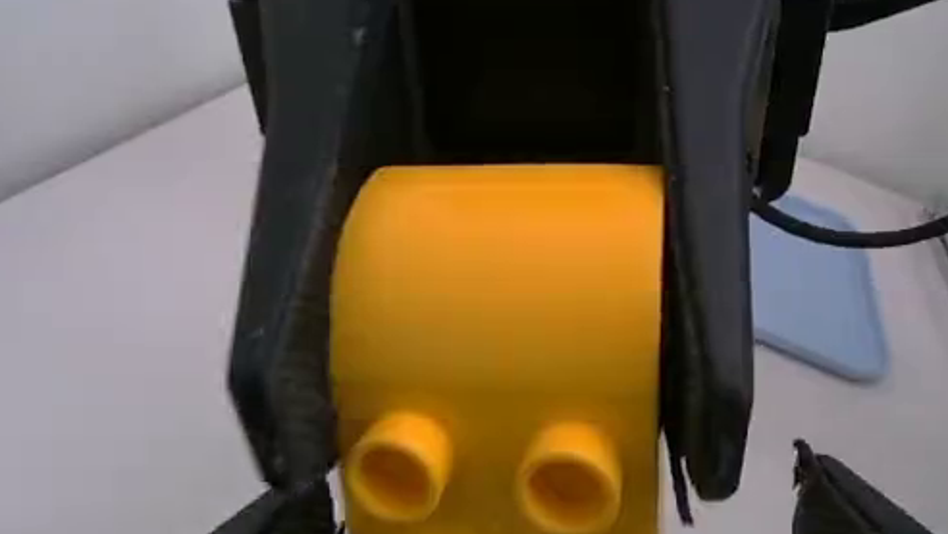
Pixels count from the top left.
L/R offset to the smooth yellow block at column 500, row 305 from the tips? [millimetres] Roughly is fine. Spell it out.

six millimetres left

Depth to the smooth yellow block, please. [millimetres] Roughly is fine. Spell it out.

sixty-six millimetres

